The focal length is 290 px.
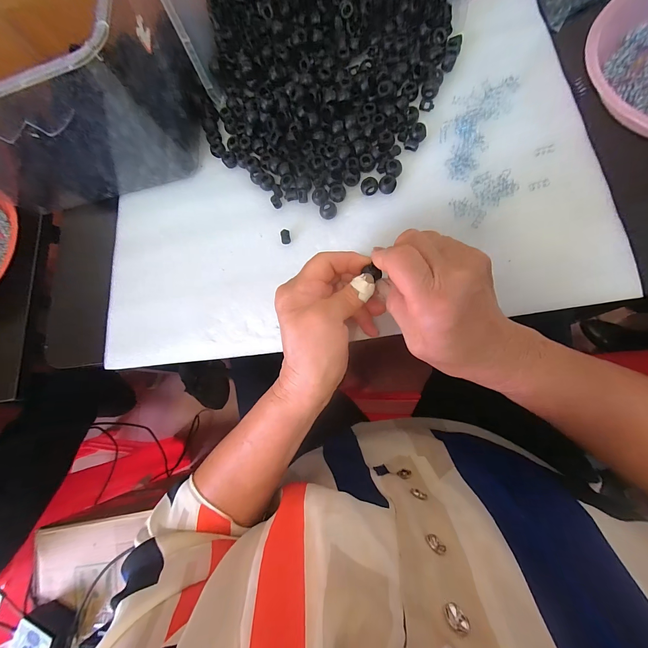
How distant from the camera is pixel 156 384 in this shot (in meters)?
1.025

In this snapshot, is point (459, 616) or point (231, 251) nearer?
point (459, 616)

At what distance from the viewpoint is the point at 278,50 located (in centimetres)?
33.5

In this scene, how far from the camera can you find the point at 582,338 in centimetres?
87.1

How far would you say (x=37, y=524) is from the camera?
2.002 ft

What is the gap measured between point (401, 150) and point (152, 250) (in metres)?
0.295

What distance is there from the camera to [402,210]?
0.968 feet

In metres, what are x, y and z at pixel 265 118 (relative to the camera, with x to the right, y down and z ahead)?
(-0.065, -0.228, 0.326)

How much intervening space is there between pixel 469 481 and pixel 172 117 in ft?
1.494

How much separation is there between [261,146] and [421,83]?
7.21 inches

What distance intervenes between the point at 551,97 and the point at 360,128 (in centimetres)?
18.7

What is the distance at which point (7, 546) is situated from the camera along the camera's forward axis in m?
0.555

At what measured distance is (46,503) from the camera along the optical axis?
2.019ft

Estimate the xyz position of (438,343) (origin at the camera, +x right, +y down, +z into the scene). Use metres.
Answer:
(0.075, 0.013, 0.192)

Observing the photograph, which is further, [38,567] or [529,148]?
[38,567]

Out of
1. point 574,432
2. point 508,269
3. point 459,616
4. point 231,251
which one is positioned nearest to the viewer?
point 459,616

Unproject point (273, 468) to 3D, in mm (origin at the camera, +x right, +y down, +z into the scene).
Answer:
(-44, 128, 261)

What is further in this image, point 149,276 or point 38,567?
point 38,567

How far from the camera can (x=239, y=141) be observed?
1.123 ft

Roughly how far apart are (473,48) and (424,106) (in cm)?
8.4

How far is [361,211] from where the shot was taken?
0.997ft

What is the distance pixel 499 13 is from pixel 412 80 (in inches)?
4.89

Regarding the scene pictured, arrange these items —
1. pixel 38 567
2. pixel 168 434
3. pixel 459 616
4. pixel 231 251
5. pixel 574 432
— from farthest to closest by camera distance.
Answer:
pixel 168 434
pixel 38 567
pixel 231 251
pixel 574 432
pixel 459 616
